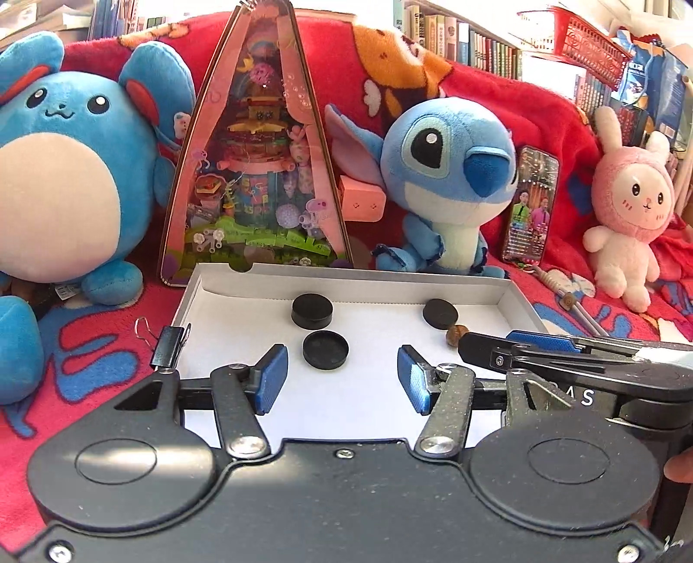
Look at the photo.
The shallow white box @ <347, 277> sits 27 cm from the camera.
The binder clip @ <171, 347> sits 17 cm from the camera.
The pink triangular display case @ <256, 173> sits 24 cm from the camera.
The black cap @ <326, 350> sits 23 cm from the camera.
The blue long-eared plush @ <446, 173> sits 25 cm from the camera.
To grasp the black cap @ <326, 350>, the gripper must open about 3 cm.
